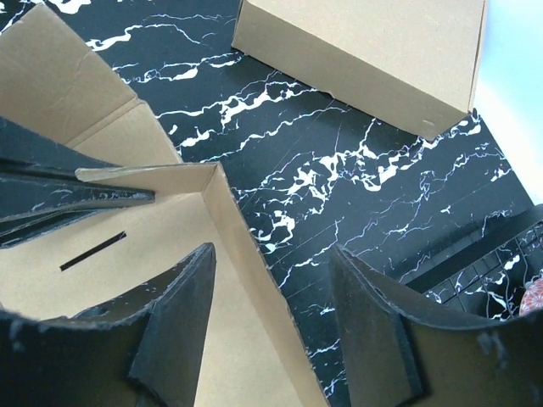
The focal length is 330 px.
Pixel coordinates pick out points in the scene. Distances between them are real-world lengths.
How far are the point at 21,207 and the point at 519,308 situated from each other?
467mm

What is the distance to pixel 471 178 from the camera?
0.405 meters

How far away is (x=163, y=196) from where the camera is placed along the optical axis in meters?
0.197

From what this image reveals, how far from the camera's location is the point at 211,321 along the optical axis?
0.671 feet

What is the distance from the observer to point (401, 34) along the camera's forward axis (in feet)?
1.136

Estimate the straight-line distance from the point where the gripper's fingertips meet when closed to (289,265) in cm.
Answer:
17.1

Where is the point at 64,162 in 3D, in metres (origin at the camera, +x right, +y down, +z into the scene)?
(-0.086, -0.018, 0.134)

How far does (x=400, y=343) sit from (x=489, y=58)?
492mm

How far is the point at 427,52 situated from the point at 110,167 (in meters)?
0.343

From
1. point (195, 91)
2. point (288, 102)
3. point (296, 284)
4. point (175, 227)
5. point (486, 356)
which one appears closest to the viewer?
point (486, 356)

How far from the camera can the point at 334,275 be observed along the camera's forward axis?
135 millimetres

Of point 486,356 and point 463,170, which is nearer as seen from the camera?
point 486,356

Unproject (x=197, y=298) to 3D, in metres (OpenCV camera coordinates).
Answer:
(-0.027, 0.031, 0.114)

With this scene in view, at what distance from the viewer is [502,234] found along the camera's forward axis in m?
0.327

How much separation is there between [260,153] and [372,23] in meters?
0.178

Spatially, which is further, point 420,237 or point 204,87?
point 420,237

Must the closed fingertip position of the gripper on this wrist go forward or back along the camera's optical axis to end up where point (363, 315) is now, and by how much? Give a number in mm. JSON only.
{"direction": "back", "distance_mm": 57}

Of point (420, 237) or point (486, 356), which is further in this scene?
point (420, 237)

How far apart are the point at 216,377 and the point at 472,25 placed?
44.7 cm

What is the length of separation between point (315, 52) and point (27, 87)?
0.839 ft

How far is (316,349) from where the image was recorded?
0.303m

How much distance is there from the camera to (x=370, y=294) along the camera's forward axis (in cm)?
8.7

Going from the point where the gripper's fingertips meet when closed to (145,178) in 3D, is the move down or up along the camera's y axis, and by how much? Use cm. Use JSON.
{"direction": "up", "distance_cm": 3.3}

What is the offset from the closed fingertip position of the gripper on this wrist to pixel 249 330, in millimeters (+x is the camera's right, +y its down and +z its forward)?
(-14, 57, 56)

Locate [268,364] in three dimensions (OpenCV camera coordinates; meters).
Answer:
(-0.004, 0.097, 0.205)

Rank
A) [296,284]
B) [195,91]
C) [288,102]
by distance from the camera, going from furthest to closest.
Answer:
[288,102]
[195,91]
[296,284]

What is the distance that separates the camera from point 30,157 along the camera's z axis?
0.123m
